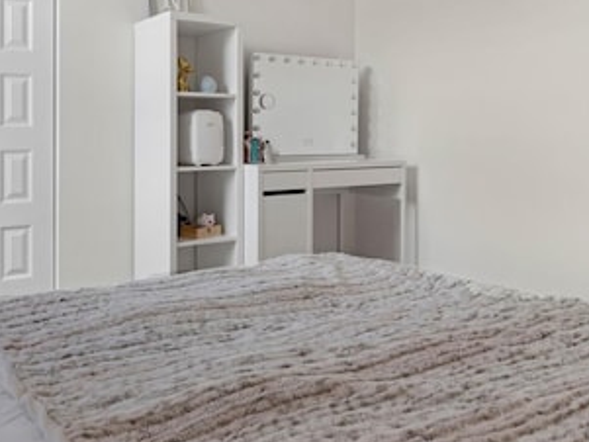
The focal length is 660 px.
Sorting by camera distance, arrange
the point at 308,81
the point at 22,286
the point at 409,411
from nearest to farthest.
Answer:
the point at 409,411 < the point at 22,286 < the point at 308,81

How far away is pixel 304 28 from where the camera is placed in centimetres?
389

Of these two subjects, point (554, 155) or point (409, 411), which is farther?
point (554, 155)

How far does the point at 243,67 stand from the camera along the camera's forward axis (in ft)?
11.4

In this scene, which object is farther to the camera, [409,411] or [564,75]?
[564,75]

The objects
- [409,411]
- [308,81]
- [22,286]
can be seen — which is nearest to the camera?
[409,411]

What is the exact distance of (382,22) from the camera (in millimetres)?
3999

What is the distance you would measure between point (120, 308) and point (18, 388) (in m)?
0.42

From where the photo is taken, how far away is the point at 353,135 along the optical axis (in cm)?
395

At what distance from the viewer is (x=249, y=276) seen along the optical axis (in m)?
1.74

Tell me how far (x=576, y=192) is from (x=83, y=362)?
8.78 ft

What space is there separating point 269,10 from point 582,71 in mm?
1650

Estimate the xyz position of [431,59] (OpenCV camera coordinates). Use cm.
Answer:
(76, -91, 375)

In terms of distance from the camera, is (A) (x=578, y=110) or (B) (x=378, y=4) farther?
(B) (x=378, y=4)

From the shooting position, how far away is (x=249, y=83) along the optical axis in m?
3.64

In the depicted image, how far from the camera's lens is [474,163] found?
3.59 metres

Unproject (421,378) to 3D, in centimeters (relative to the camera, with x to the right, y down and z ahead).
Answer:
(19, 24, 108)

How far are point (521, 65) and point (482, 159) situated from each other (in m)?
0.51

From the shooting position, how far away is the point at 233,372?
1040mm

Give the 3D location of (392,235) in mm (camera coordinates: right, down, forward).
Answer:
(543, 72, 3899)

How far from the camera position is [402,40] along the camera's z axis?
3900mm

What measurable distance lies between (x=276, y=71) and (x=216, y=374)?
9.23 ft

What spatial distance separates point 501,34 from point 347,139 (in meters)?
1.01
